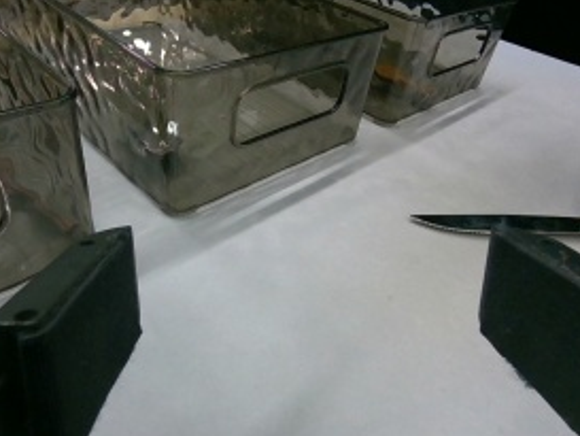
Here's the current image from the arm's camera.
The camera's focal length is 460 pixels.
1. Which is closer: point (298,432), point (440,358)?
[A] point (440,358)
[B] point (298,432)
B
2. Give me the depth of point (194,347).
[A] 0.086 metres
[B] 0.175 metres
B
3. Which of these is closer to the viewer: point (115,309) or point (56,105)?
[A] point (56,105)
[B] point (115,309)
B
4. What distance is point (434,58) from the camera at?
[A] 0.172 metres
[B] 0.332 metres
B
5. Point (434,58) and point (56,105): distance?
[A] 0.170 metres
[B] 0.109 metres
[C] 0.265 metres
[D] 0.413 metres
C
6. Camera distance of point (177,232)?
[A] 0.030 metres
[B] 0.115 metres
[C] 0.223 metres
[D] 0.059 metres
C
